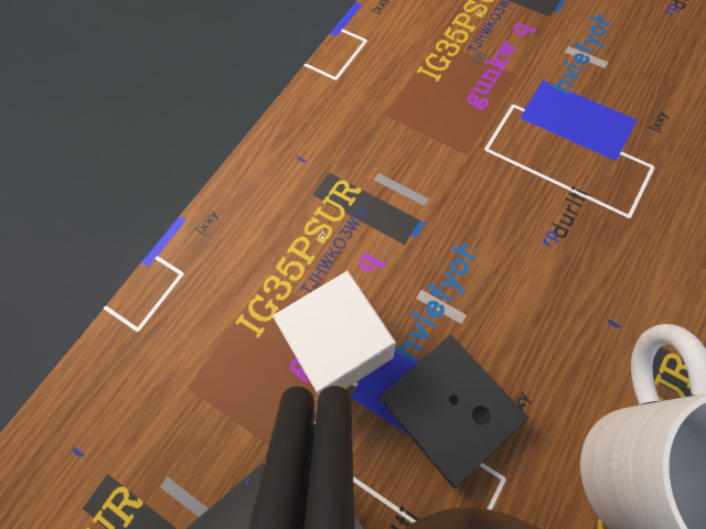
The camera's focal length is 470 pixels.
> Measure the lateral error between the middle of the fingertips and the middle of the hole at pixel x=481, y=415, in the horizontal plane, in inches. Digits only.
3
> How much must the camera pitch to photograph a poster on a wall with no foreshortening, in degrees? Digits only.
69
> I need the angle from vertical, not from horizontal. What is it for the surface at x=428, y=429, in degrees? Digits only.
90
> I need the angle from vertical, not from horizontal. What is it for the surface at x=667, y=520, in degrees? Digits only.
0
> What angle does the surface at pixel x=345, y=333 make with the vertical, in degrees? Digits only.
90
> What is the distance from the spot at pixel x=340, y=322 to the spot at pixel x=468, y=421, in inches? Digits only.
4
